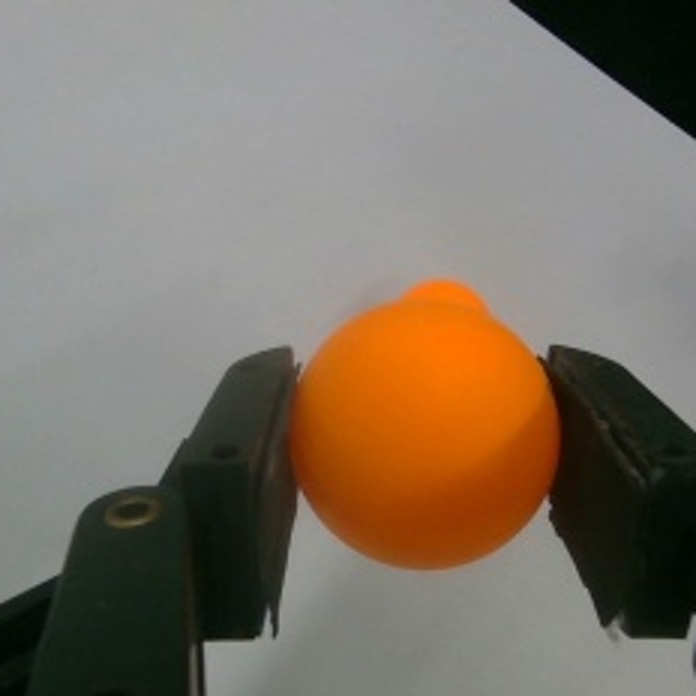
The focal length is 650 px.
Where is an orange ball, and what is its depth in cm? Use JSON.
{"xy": [424, 421], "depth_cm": 7.3}
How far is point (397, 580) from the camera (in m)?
0.207
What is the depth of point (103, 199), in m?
0.255
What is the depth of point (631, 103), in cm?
46.6
